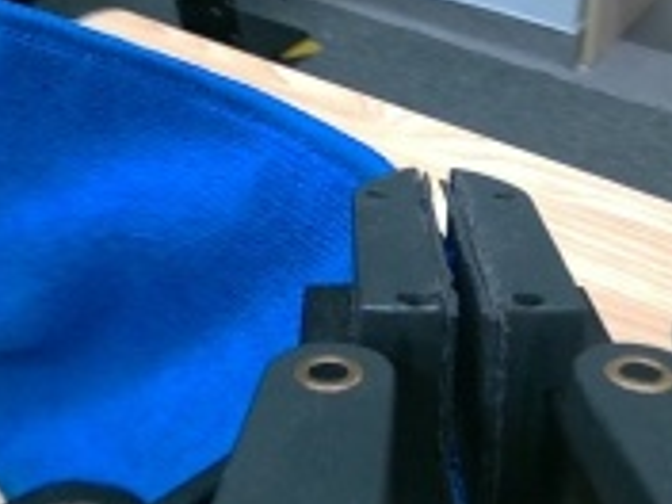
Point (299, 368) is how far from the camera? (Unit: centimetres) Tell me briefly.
Around 7.0 centimeters.
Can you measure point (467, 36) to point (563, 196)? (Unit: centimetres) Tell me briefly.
Roughly 135.1 centimeters.
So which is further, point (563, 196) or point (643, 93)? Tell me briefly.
Point (643, 93) is further away.
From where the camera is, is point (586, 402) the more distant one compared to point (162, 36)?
no
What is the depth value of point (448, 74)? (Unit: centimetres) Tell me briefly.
Roughly 164.7 centimeters from the viewpoint.
